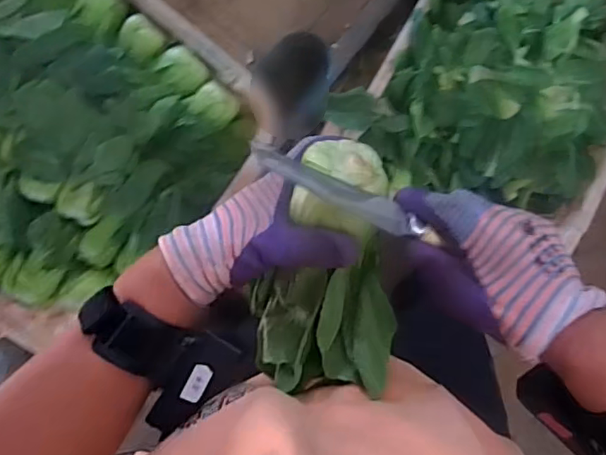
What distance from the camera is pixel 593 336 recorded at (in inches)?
12.13

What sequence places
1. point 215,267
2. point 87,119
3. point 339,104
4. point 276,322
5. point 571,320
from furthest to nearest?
point 339,104, point 87,119, point 276,322, point 215,267, point 571,320

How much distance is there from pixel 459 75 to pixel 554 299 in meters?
0.663

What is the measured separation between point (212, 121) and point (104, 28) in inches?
8.01

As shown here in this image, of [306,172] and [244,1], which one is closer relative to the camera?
[306,172]

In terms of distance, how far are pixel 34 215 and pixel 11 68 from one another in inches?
8.04

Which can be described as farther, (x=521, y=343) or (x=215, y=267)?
(x=215, y=267)

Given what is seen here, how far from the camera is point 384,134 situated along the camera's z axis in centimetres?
96.9

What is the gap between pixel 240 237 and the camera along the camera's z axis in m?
0.360

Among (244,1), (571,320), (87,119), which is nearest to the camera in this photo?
(571,320)

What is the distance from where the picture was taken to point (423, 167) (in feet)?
3.219

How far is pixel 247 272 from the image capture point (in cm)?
36.8

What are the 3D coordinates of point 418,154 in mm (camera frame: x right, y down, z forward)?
(222, -139, 973)

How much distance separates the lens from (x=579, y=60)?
35.93 inches

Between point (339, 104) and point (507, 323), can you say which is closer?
point (507, 323)

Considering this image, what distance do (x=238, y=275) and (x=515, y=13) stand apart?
744mm

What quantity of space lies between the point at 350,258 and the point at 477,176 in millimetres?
698

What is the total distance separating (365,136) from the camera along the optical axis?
990mm

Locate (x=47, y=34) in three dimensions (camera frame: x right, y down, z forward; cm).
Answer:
(-35.2, -27.4, 77.7)

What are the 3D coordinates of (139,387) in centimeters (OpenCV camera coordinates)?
(-10.4, 10.3, 38.5)

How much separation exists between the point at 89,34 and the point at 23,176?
22.0cm

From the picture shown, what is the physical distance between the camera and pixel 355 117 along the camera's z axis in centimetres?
88.7

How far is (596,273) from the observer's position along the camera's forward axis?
1.403 metres
